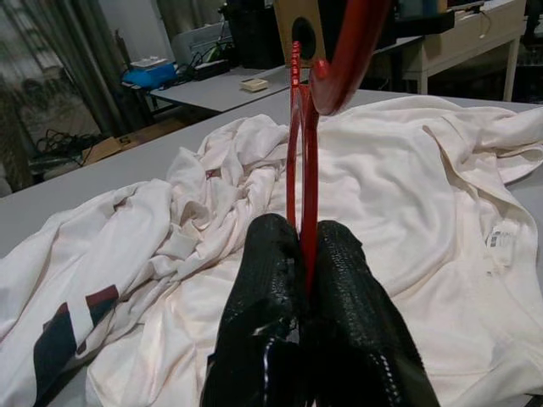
The distance between the lens and pixel <80, 368> is 23.7 cm.
As the crow flies, pixel <206, 240> to pixel <329, 181> is 14.3 cm.
The vector from pixel <124, 267> to pixel <430, 167> has a length of 27.5 cm.
The image puts pixel <430, 167> at a depth of 30.6 cm.
Of the pair pixel <329, 181> and pixel <214, 111>, the one farther out is pixel <214, 111>.
The camera sees pixel <206, 240> at a depth of 28.6 cm.
Measured from the camera, pixel <519, 146> is 32.3 cm away.
